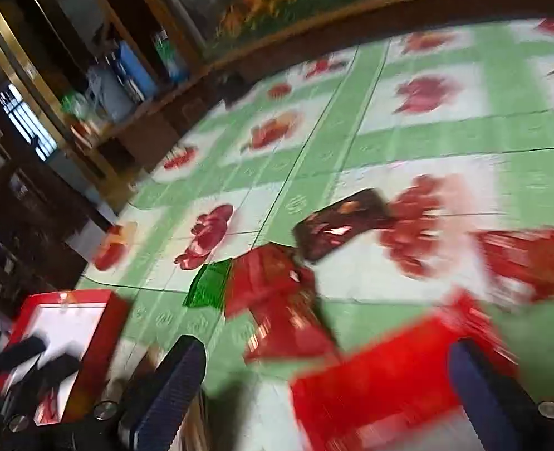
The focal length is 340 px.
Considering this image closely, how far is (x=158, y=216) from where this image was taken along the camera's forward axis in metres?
0.454

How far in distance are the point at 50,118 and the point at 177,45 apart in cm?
118.9

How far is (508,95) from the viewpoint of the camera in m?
0.261

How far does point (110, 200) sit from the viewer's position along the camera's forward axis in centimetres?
232.8

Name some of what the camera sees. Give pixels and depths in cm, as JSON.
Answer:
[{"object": "blurred flat red packet", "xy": [382, 391], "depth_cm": 14.6}, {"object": "small green sachet", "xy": [208, 285], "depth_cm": 27.4}, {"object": "dark brown chocolate bar", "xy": [343, 224], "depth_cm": 23.9}]

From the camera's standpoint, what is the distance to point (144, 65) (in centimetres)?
147.1

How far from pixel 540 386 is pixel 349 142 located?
0.277 metres

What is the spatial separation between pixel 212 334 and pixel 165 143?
1527mm

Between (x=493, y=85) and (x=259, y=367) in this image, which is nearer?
(x=259, y=367)

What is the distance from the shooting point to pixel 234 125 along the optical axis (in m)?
0.550

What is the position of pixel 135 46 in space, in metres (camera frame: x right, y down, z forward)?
(-0.707, -0.859, 1.395)

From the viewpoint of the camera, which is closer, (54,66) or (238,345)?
(238,345)

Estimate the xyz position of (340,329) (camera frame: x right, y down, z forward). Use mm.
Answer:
(37, 61, 194)

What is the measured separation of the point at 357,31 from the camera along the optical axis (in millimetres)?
1056

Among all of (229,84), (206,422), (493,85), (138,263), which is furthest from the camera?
(229,84)

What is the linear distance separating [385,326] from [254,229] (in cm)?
16.3

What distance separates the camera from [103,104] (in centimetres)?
158.7

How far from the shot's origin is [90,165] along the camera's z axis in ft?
6.835
